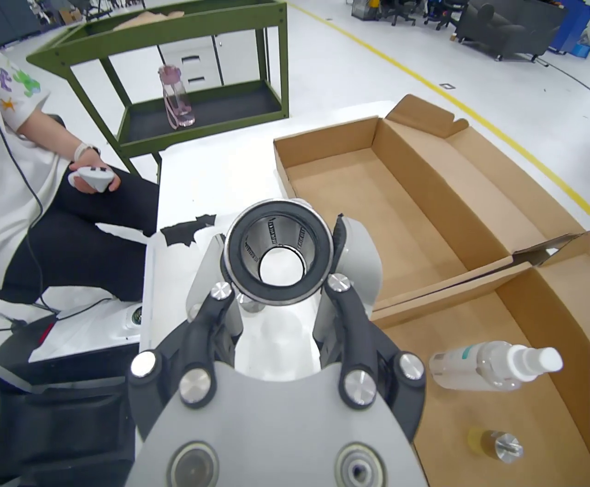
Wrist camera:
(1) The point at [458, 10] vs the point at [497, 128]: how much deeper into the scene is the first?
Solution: Roughly 1328 mm farther from the camera.
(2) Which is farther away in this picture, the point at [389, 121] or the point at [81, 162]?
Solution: The farther one is the point at [81, 162].
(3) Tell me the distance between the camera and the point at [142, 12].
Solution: Depth: 723 mm.
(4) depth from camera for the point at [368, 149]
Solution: Approximately 450 mm.
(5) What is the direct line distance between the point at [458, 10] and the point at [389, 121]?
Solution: About 4382 mm apart.
